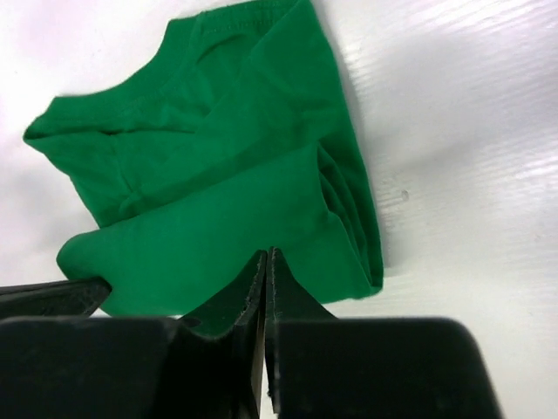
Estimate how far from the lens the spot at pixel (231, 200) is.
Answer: 19.7cm
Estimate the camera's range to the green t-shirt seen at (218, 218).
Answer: 20.2cm
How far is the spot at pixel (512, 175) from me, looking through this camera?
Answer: 17.1cm
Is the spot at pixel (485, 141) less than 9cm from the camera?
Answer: No
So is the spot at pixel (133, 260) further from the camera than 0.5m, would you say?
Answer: No
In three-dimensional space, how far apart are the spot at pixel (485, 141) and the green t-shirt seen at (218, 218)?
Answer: 14.7cm
